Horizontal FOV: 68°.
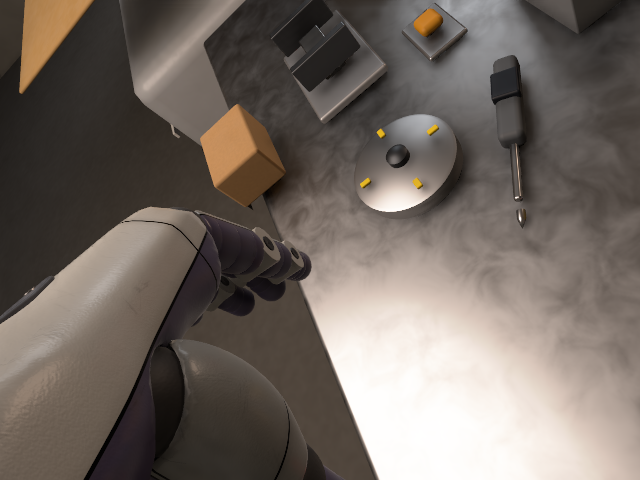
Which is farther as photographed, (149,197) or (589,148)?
(149,197)

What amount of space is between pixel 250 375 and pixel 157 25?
2078mm

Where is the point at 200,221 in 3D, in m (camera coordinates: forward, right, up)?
(0.139, -0.035, 0.005)

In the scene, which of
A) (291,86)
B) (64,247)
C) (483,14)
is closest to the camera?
(483,14)

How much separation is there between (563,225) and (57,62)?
5928 mm

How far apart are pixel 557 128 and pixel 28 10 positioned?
1.943 m

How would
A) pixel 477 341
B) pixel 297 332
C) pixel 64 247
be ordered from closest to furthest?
1. pixel 477 341
2. pixel 297 332
3. pixel 64 247

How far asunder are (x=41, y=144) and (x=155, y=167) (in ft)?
7.010

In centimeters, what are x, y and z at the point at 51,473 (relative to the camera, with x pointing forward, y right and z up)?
(6.6, -3.7, -3.2)

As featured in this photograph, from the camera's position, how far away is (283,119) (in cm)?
103.0

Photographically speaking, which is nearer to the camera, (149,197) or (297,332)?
(297,332)

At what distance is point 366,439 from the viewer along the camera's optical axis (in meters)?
0.639

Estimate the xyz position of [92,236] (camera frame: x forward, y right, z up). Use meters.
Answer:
(3.144, -1.503, 0.023)

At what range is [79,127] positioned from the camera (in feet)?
13.334

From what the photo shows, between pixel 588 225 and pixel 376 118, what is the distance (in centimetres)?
41.7

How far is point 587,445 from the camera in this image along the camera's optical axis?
1.643 feet

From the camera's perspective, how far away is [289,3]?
1.211 meters

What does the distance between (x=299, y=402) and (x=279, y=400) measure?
1.715m

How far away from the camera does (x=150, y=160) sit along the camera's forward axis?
3109mm

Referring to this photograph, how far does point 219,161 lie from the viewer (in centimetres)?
89.1

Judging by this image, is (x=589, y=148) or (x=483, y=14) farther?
(x=483, y=14)

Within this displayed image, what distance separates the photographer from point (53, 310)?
0.088 m

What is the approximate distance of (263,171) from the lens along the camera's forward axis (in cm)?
88.1
